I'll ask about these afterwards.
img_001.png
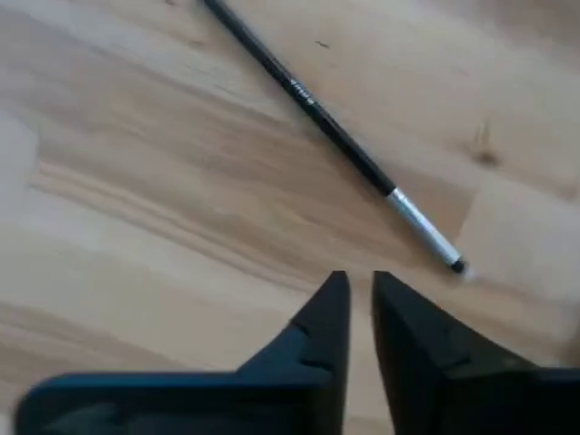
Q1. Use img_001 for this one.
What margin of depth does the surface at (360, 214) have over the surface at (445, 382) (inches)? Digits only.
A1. 4

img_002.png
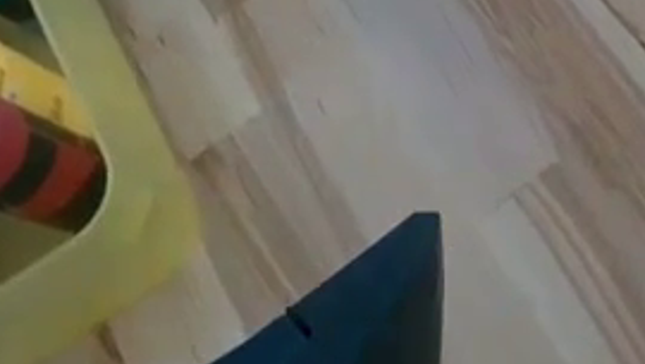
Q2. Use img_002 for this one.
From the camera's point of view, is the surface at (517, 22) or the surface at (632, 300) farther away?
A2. surface at (517, 22)

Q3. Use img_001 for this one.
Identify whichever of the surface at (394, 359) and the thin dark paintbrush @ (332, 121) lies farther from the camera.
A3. thin dark paintbrush @ (332, 121)

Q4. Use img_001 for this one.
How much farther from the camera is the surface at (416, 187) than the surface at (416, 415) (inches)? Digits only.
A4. 4

